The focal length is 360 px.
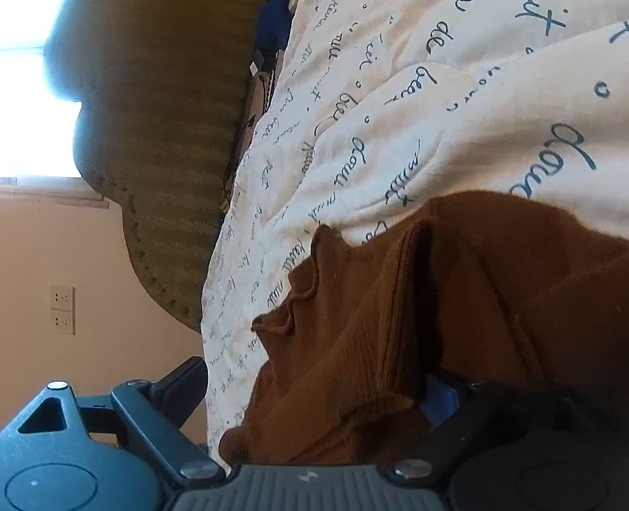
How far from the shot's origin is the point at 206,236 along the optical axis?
1106 millimetres

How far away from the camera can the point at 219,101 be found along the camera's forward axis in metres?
1.068

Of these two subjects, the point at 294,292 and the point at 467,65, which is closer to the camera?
the point at 467,65

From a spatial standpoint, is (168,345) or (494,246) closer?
(494,246)

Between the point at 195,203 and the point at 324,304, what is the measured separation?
92.9cm

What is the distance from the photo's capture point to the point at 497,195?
0.116 metres

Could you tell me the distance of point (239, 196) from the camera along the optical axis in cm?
50.0

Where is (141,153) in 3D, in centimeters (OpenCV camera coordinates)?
(-53.2, -32.3, 100.9)

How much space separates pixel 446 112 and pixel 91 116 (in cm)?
116.2

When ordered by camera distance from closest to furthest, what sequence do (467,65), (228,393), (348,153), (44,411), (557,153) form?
(44,411) < (557,153) < (467,65) < (348,153) < (228,393)

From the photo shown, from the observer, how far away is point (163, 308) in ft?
3.586

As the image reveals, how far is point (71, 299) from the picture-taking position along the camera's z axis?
1.011m

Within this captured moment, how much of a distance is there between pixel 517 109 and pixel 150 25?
127.5 cm

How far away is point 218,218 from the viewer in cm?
111.2

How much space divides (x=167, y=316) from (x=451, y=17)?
1.154 metres

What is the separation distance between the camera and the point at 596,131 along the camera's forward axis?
80 mm

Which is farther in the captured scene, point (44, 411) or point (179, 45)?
point (179, 45)

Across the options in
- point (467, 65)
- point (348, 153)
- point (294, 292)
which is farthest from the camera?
point (294, 292)

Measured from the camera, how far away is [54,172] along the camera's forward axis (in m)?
1.002

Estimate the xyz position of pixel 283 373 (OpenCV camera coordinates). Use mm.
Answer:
(-28, 107, 317)

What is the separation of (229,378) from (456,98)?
19.68 inches

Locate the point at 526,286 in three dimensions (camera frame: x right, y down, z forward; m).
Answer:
(0.062, 0.008, 0.093)

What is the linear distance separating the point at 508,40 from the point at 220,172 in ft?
3.505
